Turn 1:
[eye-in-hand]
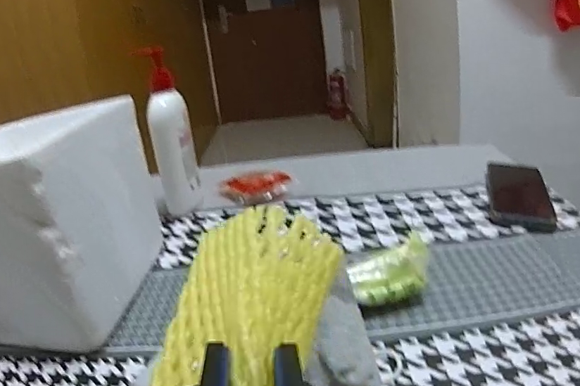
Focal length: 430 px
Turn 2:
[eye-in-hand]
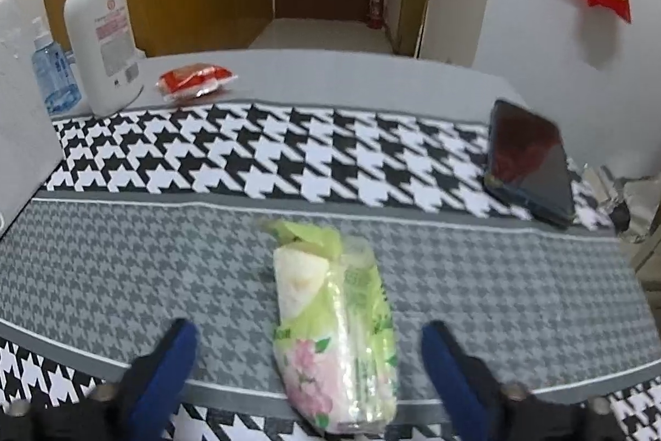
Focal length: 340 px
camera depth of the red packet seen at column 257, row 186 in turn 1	19.8 inches.
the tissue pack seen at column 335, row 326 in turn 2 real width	1.8 inches.
